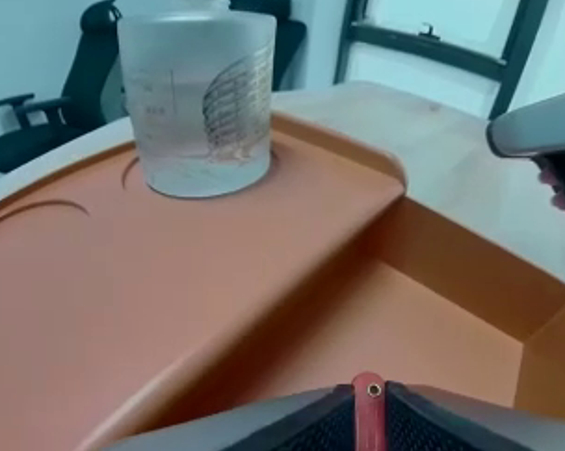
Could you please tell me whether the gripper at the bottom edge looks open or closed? It appears to be closed.
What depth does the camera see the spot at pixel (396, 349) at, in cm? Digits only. 13.5
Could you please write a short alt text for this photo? A gripper's view of a translucent cup on a raised orange surface beside a recessed area, with office chairs and a window behind.
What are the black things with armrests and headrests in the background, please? Office chairs
